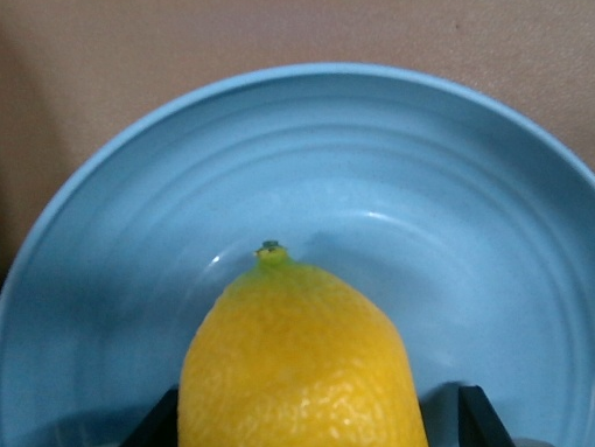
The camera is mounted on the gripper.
### Are my finger tips less than 4cm off from the lemon seen at [301, 390]?
No

### Tell me whether the blue plate seen at [505, 250] is left or right of the end effector.
Right

### How much do I need to move up or down, in my own frame, to center the gripper on the blue plate seen at [505, 250]?
Up 5.6cm

### Could you estimate how far the blue plate seen at [505, 250] is from the camera?
13.7cm

